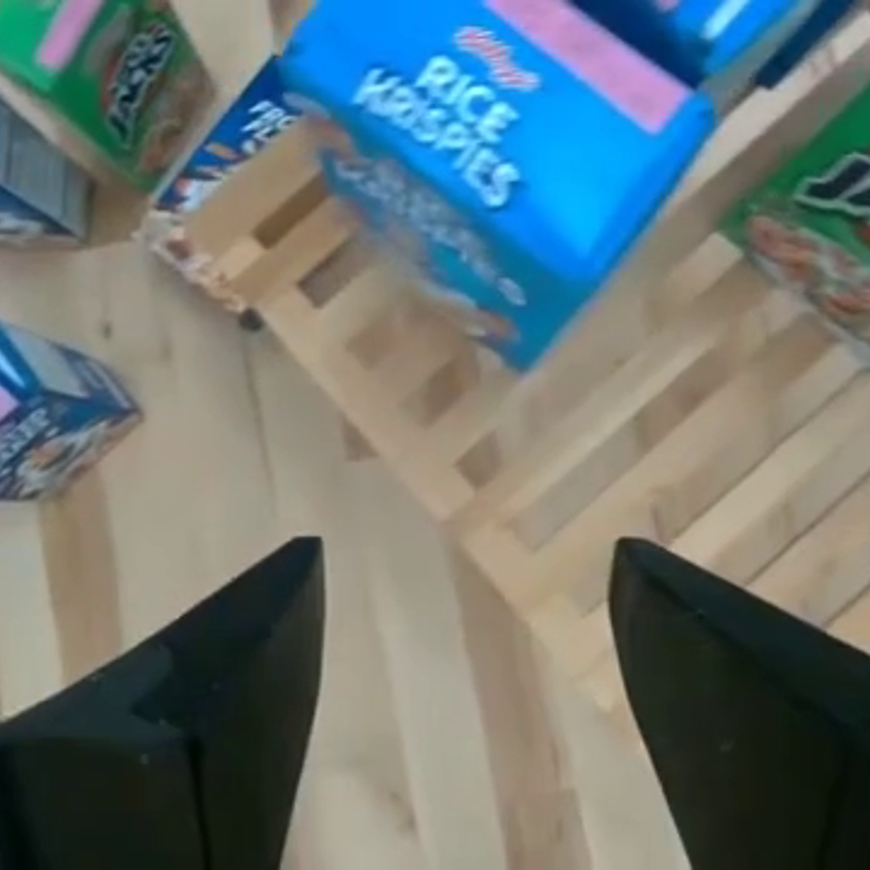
Would the small blue cardboard cereal box at (15, 409) need to be nudged right or left to be horizontally centred in the image?
(A) right
(B) left
A
Determine whether a 28 centimeters forward translation of the gripper moves the fingertips beyond the point level with the small blue cardboard cereal box at (15, 409).
(A) Yes
(B) No
A
